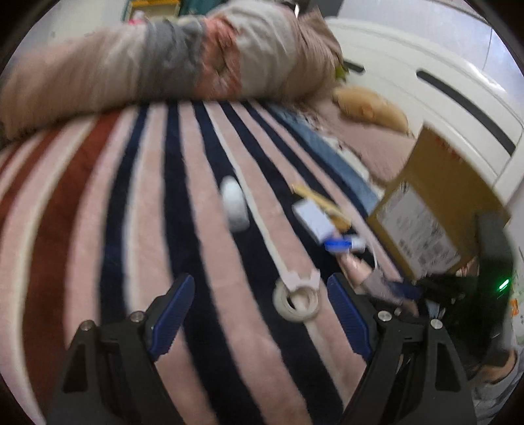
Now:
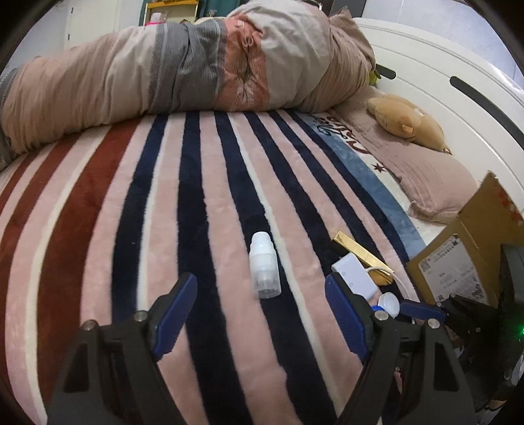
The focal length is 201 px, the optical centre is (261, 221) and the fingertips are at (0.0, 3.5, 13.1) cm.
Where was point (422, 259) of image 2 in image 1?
[379, 210]
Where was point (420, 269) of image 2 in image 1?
[378, 220]
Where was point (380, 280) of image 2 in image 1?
[340, 225]
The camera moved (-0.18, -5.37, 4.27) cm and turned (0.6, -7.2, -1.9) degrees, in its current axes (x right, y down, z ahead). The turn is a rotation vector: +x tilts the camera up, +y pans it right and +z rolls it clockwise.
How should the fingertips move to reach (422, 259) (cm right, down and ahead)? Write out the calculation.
Same point in image 1: (379, 210)
Lens distortion: too large to triangulate
Depth by eye ≈ 19.3 cm
Right of the camera ≈ 20.7 cm
Down from the camera ≈ 4.9 cm
From the fingertips = (right, down, depth) - fingertips = (20.7, 4.9, 19.3) - (0.0, 3.5, 13.1) = (20.7, 1.4, 6.2) cm
If I closed now, would that point be between the fingertips? no
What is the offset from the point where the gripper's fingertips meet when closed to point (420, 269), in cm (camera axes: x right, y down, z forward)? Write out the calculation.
Same point in image 1: (378, 220)
Lens distortion: too large to triangulate
Depth by eye ≈ 19.7 cm
Right of the camera ≈ 20.9 cm
Down from the camera ≈ 6.4 cm
From the fingertips = (right, down, depth) - fingertips = (20.9, 6.4, 19.7) - (0.0, 3.5, 13.1) = (20.9, 2.9, 6.6) cm
If I closed now, would that point be between the fingertips? no
